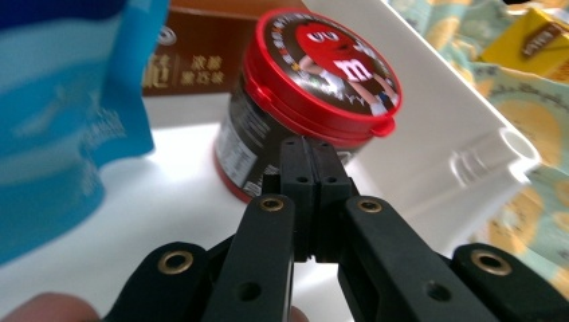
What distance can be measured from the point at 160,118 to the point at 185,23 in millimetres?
51

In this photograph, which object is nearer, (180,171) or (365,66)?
(365,66)

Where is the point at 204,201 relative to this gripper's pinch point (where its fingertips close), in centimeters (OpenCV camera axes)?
(-4.8, 1.8, 2.8)

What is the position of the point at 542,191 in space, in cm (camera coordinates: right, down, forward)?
(14.8, 1.7, 16.6)

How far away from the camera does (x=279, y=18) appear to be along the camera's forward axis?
0.338 ft

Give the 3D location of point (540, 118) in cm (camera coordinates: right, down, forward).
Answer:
(14.9, -2.5, 16.8)

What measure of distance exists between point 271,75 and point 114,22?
1.69 inches

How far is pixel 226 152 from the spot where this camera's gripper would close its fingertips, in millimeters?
41

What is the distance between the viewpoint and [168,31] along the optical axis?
0.135 m

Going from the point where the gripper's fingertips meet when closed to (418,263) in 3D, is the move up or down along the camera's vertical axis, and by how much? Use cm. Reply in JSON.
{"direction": "down", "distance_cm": 1.7}

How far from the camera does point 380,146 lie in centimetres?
17.7

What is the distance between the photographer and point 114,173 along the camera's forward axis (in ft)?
0.428

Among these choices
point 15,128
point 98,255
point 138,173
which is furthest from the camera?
point 138,173

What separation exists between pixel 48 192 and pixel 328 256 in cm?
8.4

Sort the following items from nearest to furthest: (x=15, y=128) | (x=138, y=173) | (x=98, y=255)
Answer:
(x=15, y=128), (x=98, y=255), (x=138, y=173)

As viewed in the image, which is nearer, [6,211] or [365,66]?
[6,211]

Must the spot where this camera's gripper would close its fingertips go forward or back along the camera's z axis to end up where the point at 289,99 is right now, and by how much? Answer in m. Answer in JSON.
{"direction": "back", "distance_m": 0.023}

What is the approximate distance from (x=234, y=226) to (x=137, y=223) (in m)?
0.041

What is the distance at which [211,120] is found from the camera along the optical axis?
0.557ft

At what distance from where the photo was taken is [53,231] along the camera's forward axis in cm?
10.2

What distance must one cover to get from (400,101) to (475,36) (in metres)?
0.238

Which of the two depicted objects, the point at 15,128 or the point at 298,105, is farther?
the point at 298,105

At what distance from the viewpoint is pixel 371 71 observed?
4.18 inches

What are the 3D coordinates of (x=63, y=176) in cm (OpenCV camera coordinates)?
(-6.5, 0.4, 8.5)

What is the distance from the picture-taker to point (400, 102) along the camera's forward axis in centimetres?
10.5

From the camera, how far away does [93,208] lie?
0.115 metres

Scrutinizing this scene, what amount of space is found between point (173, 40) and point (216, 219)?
0.289ft
